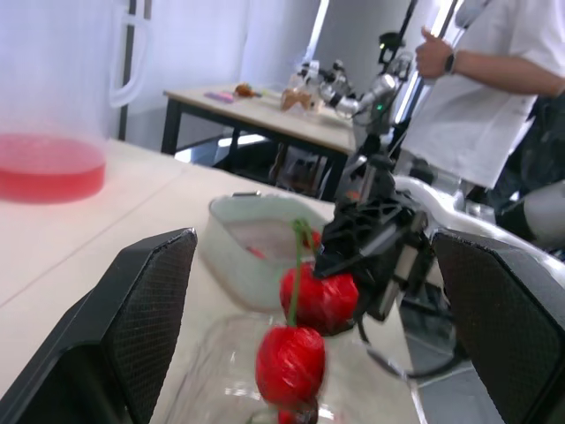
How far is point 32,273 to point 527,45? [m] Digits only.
1.114
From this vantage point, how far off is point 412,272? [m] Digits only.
0.178
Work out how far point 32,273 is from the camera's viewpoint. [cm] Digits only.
34.8
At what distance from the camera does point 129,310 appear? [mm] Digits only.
61
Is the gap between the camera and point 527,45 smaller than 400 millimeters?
no
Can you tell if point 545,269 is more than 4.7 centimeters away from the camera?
yes
